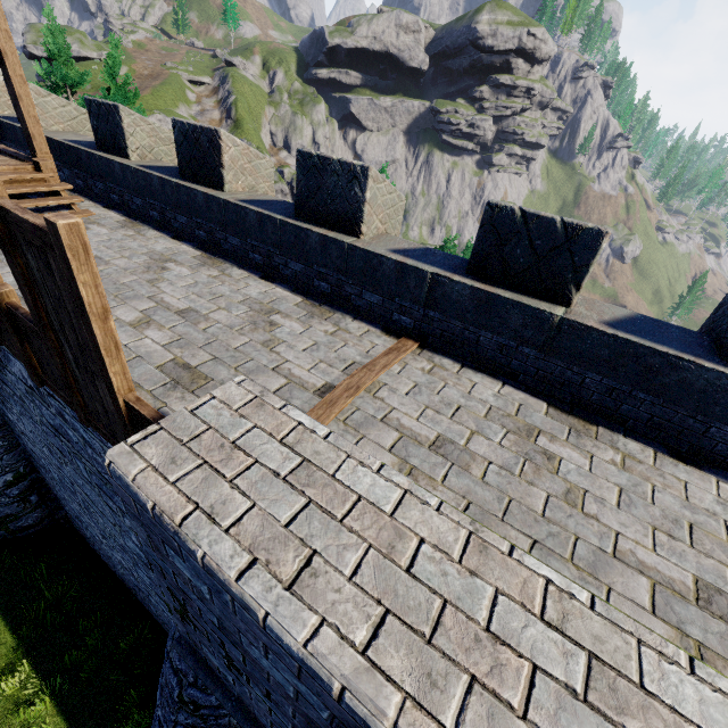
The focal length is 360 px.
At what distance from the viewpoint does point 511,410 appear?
4312 millimetres

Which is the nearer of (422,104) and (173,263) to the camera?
(173,263)

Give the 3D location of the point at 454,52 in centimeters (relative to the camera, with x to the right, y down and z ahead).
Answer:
(1730, -5951, 6962)

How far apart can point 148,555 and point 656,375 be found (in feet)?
16.2

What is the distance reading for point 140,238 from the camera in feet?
23.4

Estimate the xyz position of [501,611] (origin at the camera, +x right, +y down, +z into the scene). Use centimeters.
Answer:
(59, 107, 158)

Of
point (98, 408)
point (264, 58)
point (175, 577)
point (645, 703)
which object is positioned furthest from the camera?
point (264, 58)

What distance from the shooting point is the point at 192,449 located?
205cm

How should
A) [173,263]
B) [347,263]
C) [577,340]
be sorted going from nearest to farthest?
1. [577,340]
2. [347,263]
3. [173,263]

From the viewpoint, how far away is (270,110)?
67.6 metres

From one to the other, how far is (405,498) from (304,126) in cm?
7945

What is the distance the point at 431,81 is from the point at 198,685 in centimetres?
9795

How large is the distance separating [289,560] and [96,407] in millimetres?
2648

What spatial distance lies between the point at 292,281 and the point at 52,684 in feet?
31.3

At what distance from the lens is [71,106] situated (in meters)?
9.55

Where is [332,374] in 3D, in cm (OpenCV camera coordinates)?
(-38, 13, 441)

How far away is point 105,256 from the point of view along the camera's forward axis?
245 inches

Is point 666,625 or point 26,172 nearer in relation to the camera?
point 666,625

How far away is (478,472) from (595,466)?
129 centimetres

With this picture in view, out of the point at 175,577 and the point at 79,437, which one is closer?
the point at 175,577

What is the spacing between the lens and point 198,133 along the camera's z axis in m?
6.33

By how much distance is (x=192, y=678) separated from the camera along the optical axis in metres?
4.36

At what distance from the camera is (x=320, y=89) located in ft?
248
